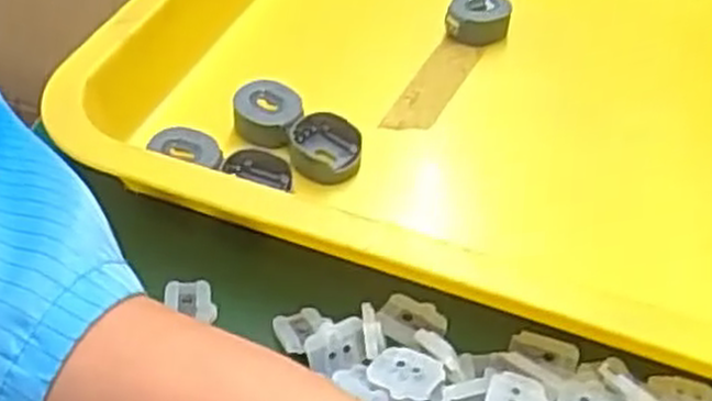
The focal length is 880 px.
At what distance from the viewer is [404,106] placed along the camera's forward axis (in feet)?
1.22

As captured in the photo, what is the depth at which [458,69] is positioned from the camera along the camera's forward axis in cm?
39.8

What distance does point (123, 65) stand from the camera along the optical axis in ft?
1.18

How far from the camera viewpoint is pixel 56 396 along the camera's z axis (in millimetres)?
190

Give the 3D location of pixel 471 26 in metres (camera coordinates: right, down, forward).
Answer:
(0.051, -0.078, 0.404)

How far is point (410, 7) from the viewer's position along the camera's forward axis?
520 millimetres

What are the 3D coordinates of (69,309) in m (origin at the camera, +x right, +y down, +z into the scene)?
(-0.067, 0.025, 0.201)

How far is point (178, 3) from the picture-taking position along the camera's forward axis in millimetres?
381

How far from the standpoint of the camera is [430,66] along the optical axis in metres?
0.40

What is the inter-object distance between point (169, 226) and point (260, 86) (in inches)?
2.74

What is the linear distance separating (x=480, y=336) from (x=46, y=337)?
0.14 metres

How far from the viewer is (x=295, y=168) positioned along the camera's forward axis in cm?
33.9

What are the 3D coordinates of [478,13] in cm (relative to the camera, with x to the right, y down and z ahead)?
(5.4, -8.3, 40.4)

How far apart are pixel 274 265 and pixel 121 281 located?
0.11 m

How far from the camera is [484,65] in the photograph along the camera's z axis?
39.4 centimetres
